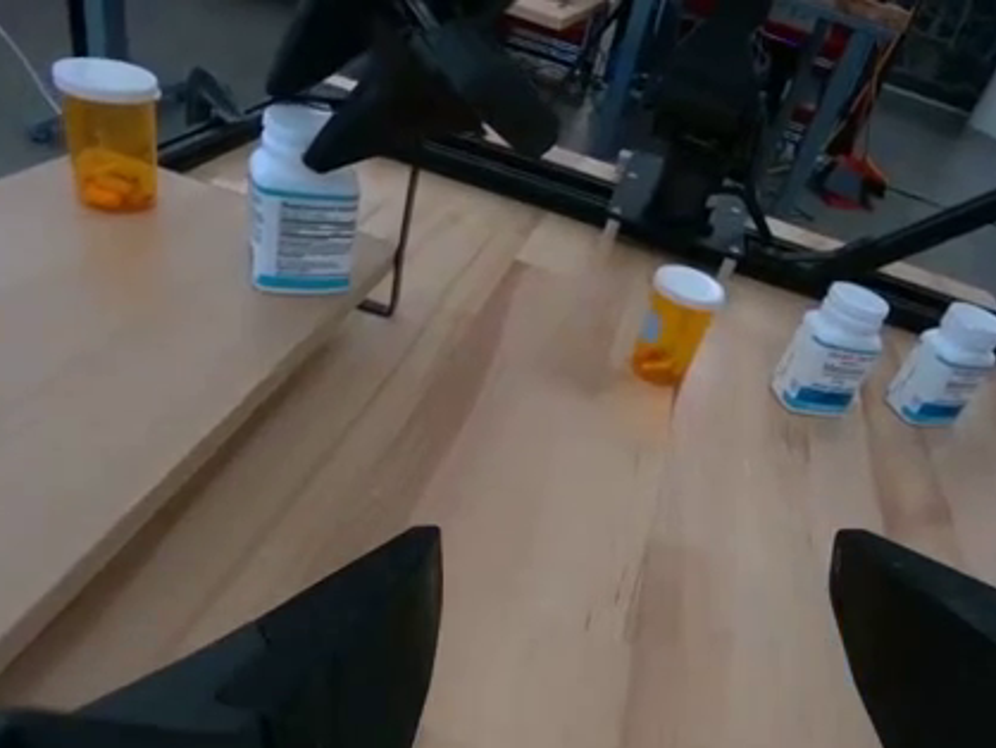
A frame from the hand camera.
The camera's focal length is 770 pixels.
If the small orange bottle at x=685, y=289 tows the white medicine bottle at x=303, y=203 behind it, which way is the pair heading in the image, left or right? right
Scanning the image from right to left, is the white medicine bottle at x=303, y=203 passed before the small orange bottle at x=685, y=289? no
